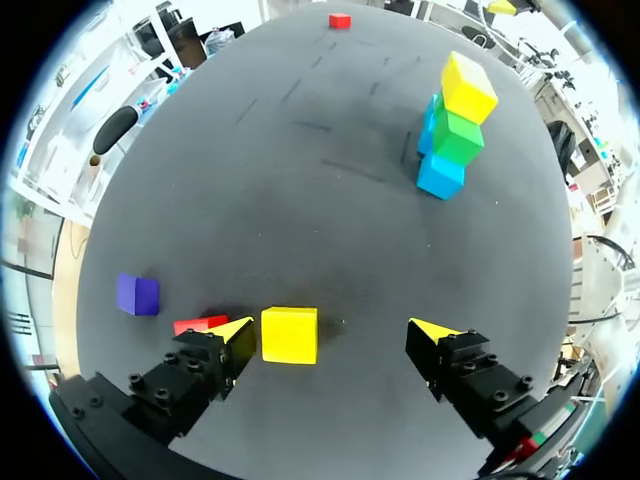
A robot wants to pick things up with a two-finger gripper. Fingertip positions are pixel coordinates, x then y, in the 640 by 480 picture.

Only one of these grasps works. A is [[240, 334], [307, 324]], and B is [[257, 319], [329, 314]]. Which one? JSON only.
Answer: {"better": "B", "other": "finger_hits_object"}

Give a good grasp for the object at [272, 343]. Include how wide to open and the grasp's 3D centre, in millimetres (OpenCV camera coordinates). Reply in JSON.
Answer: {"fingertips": [[255, 328], [333, 332]], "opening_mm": 53, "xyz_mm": [-24, 57, 129]}

